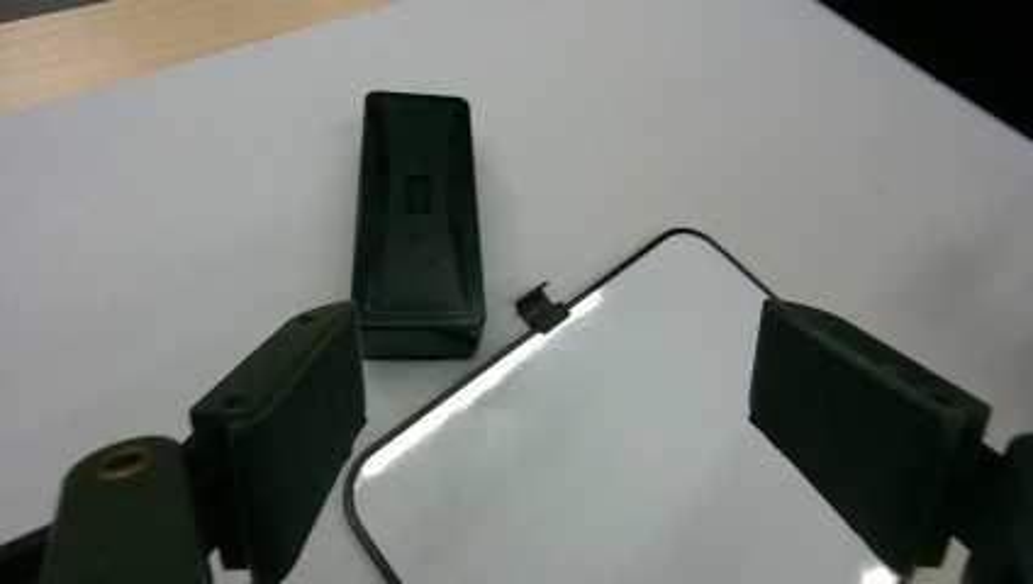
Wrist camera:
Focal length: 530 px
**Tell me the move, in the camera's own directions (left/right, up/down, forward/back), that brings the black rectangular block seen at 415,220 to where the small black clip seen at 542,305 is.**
2.0 in right; 1.4 in down; 0.7 in forward.

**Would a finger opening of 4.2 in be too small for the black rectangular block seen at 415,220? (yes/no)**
No.

